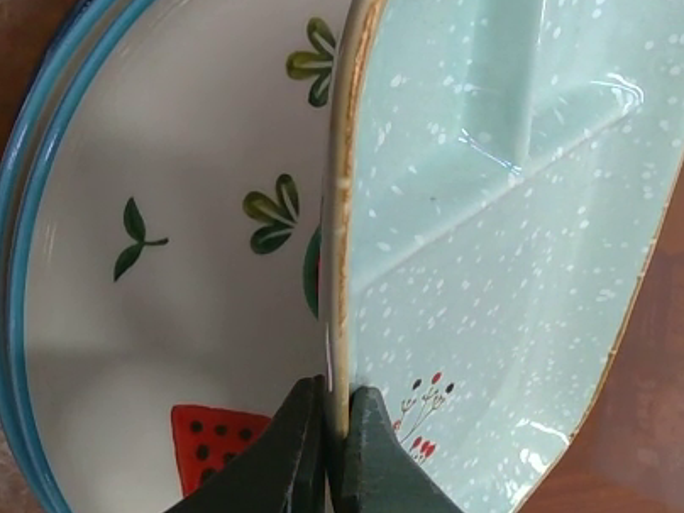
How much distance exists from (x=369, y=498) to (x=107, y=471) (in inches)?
3.92

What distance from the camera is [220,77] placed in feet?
0.517

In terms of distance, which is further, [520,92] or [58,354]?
[520,92]

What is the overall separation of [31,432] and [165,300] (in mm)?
40

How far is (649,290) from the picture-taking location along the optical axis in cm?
26.5

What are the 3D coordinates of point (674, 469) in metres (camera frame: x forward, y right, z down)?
(0.257, 0.136, 0.087)

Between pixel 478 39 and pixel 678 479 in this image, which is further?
pixel 678 479

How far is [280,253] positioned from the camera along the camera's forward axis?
0.586 feet

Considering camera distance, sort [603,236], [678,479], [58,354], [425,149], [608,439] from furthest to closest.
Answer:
[608,439], [678,479], [603,236], [425,149], [58,354]

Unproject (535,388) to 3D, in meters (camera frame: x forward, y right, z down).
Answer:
(0.232, 0.070, 0.047)

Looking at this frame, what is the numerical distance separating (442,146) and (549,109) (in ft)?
0.131

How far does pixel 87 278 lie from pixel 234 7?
7.0cm

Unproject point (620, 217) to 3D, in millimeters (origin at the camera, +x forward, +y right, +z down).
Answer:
(211, 91, -13)

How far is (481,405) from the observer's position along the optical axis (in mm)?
221

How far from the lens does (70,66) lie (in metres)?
0.132

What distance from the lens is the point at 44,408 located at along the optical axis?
0.143 m

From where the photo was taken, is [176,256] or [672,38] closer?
[176,256]

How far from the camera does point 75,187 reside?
137mm

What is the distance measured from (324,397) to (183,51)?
0.082m

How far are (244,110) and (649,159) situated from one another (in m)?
0.126

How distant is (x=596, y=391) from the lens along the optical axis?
0.237 m

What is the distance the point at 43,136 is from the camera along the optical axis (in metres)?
0.130

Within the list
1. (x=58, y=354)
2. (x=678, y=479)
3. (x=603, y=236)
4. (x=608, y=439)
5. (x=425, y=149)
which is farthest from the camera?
(x=608, y=439)
